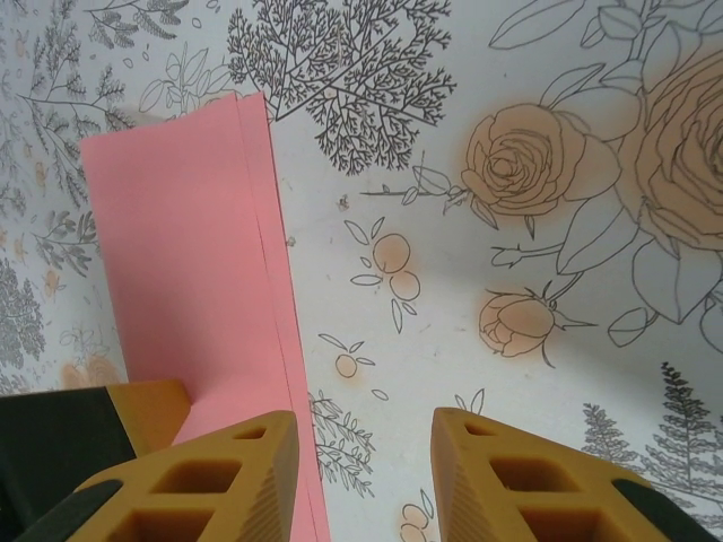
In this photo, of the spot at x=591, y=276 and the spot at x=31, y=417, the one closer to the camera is the spot at x=591, y=276.
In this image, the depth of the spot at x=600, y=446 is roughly 10.5 cm.
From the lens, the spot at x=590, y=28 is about 9.2 cm away.
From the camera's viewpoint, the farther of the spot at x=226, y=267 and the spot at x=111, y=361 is the spot at x=111, y=361.
